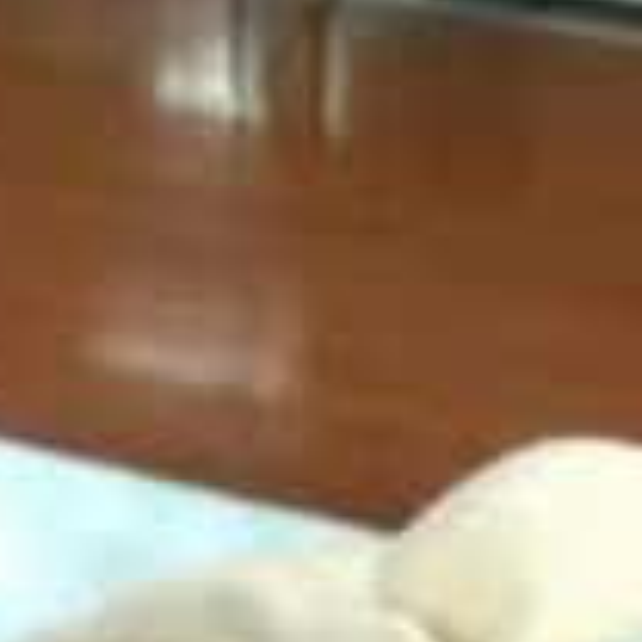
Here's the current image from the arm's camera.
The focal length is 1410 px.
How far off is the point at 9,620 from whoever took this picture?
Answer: Around 87.0 centimeters.
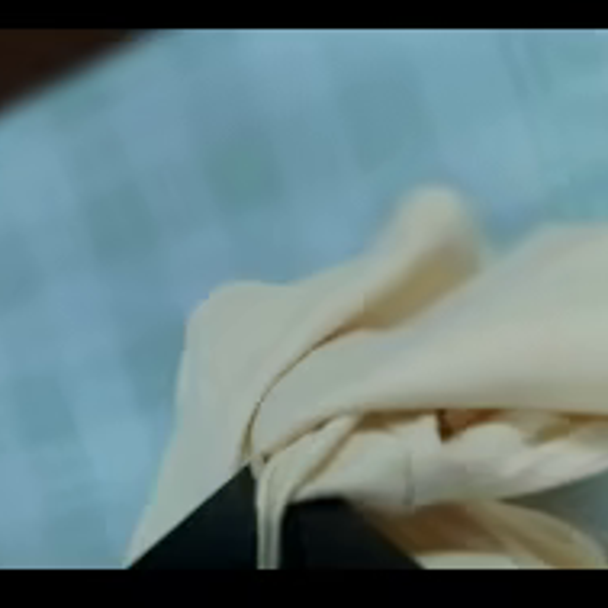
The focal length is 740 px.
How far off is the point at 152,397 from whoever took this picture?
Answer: Around 39.8 centimeters.
